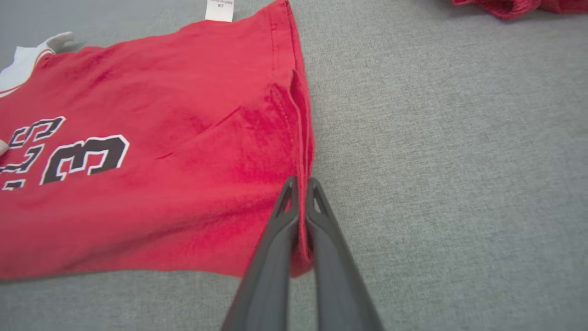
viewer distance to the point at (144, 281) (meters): 0.135
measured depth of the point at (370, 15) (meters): 0.202
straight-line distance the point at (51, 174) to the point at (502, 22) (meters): 0.387
